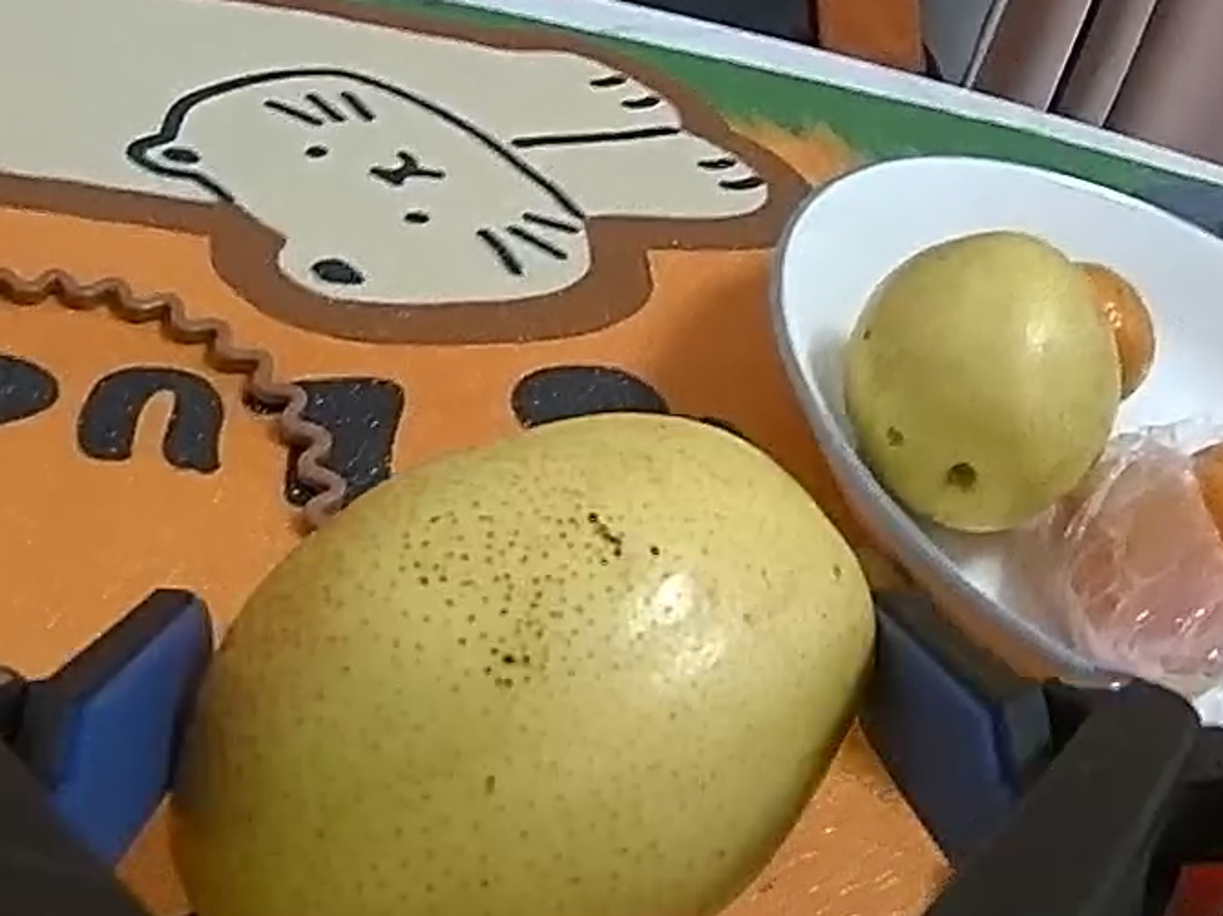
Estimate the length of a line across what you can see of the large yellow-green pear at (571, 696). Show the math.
Physical size: about 6.5 cm
Edge pixels: (197, 699), (863, 694)
Apparent size = sqrt((863 - 197)^2 + (699 - 694)^2) = 666 px
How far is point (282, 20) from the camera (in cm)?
42.9
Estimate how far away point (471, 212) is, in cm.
36.1
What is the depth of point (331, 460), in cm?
27.4
